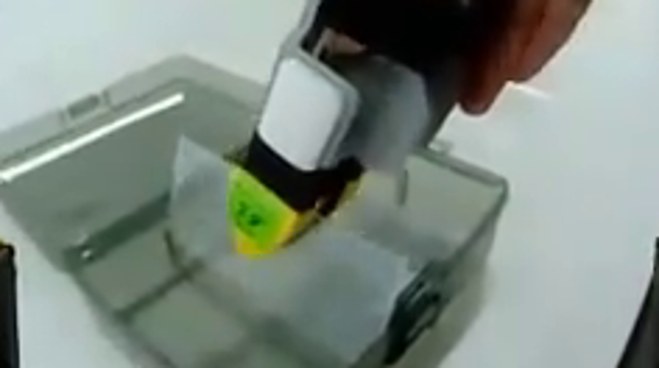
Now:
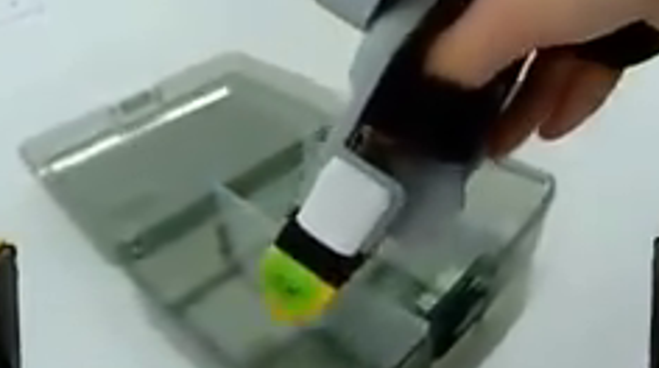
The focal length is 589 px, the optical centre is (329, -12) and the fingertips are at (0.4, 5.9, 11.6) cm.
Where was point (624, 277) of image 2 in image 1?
[579, 286]
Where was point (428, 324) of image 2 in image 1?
[383, 325]
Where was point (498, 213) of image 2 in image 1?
[448, 218]
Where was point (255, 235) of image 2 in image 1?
[205, 238]
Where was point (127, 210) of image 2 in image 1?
[76, 215]
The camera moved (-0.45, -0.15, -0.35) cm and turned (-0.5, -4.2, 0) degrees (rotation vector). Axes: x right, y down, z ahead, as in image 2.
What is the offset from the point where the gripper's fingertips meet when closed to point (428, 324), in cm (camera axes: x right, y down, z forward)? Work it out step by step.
In image 1: (383, 325)
Lens distortion: too large to triangulate
Depth ~ 17.5 cm
Right of the camera ~ 3.4 cm
Down from the camera ~ 11.5 cm
Offset = (right, down, depth) - fingertips = (3.4, 11.5, 17.5) - (0.4, 5.9, 11.6) = (3.0, 5.6, 5.9) cm
If I closed now, would that point be between the fingertips? no
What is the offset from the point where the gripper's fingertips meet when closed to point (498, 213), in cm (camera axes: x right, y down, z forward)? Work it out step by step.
In image 1: (448, 218)
Lens distortion: too large to triangulate
Depth ~ 25.9 cm
Right of the camera ~ 8.1 cm
Down from the camera ~ 10.7 cm
Offset = (right, down, depth) - fingertips = (8.1, 10.7, 25.9) - (0.4, 5.9, 11.6) = (7.7, 4.8, 14.3) cm
If I closed now, would that point be between the fingertips? no
